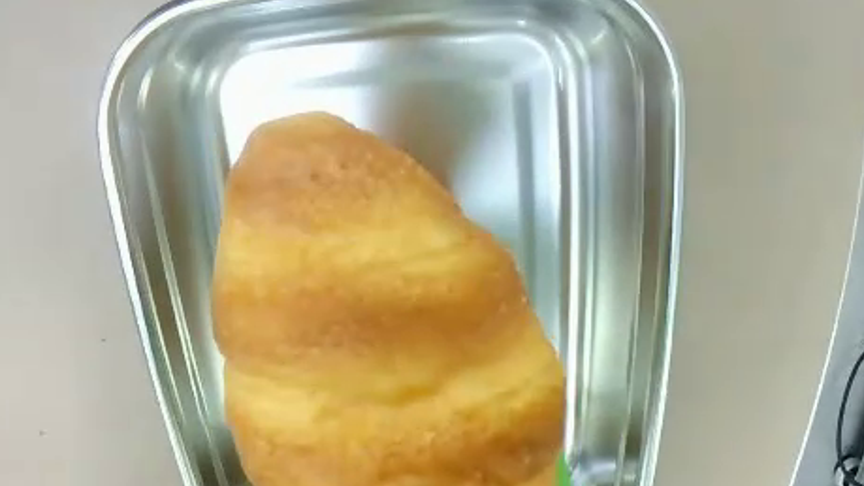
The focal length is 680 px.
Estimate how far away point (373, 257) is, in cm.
9.5
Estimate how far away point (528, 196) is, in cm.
19.8
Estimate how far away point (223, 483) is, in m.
0.186
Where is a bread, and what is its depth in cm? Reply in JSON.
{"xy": [394, 375], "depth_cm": 9.5}
